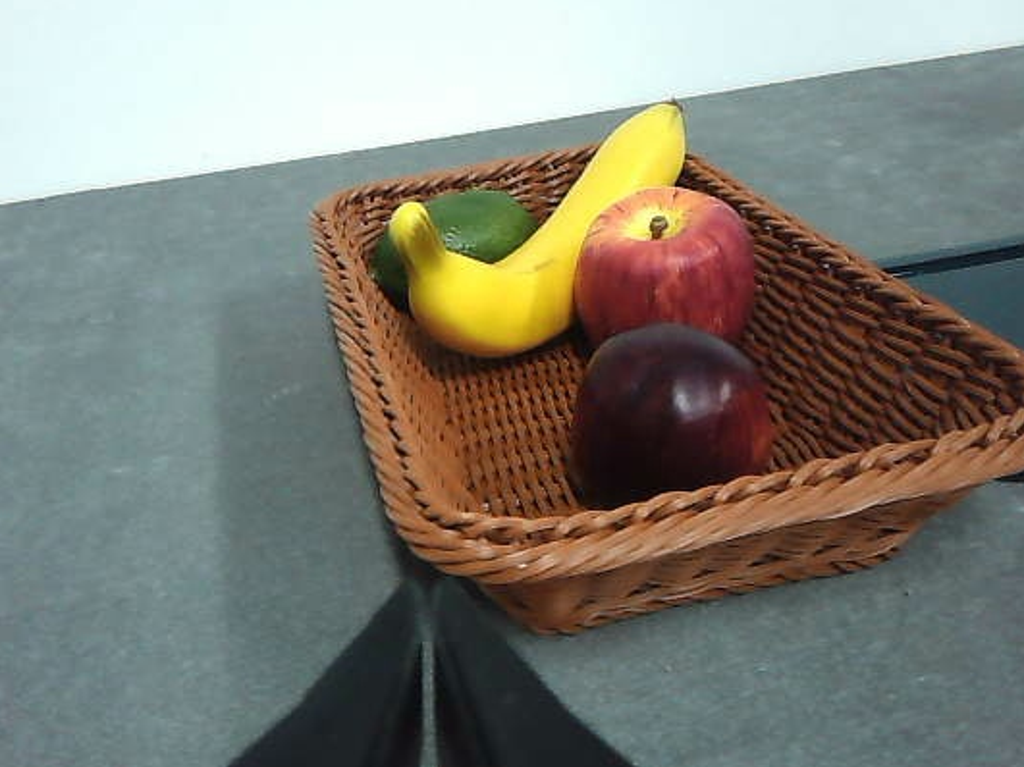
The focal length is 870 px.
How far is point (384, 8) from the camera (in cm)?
67.0
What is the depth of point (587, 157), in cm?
45.6
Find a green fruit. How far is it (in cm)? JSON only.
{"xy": [485, 226], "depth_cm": 40.8}
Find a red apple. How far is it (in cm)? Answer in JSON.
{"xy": [670, 249], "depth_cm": 32.6}
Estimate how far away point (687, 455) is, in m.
0.263
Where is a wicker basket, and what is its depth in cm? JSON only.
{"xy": [901, 403], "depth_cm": 29.1}
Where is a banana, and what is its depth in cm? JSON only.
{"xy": [506, 307], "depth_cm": 35.5}
